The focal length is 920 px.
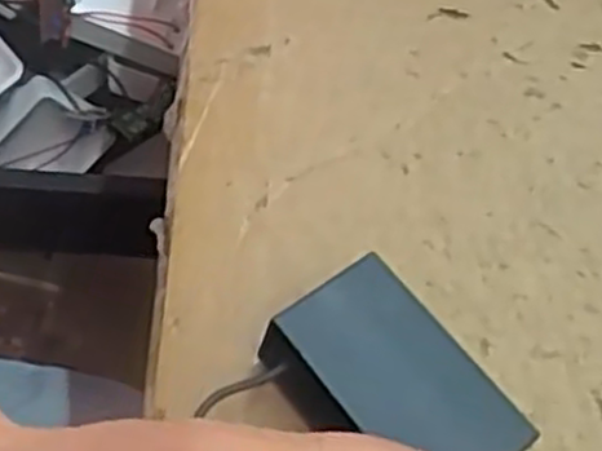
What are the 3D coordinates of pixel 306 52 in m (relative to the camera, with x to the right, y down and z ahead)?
(0.002, -0.046, 0.240)

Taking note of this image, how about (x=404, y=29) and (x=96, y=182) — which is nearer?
(x=404, y=29)

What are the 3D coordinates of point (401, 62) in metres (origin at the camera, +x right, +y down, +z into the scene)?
(0.026, -0.043, 0.240)

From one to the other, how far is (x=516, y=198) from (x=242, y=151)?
0.067 meters

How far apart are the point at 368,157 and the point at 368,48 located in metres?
0.034

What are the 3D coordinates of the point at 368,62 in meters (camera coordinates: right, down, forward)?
(0.018, -0.043, 0.239)

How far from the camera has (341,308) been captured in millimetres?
187

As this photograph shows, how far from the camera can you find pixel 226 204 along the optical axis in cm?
21.6

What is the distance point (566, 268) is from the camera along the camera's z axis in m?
0.217

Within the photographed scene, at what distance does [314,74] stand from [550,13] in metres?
0.073

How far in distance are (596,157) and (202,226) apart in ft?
0.329

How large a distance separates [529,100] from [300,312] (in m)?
0.096

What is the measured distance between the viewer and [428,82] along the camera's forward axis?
0.782 ft

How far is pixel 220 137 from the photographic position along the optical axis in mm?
224

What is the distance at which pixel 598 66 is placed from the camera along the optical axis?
24.8cm

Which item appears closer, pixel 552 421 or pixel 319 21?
pixel 552 421

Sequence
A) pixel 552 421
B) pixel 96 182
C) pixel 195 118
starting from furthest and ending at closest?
1. pixel 96 182
2. pixel 195 118
3. pixel 552 421

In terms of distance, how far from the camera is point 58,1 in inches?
17.56

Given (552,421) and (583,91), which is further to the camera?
(583,91)

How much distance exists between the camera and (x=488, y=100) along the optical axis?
239mm

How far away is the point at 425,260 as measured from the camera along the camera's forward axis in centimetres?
21.5

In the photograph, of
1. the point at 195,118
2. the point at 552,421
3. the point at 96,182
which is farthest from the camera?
the point at 96,182

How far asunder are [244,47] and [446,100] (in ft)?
0.178
